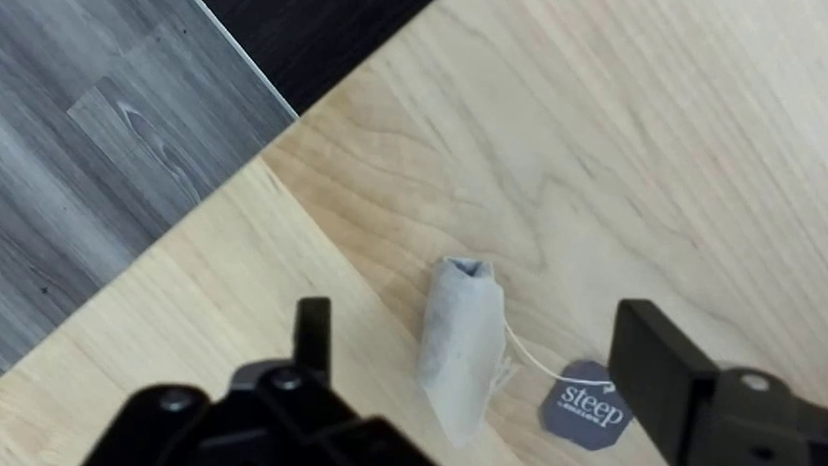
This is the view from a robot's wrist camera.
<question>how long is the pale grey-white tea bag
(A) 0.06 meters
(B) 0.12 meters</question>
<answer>A</answer>
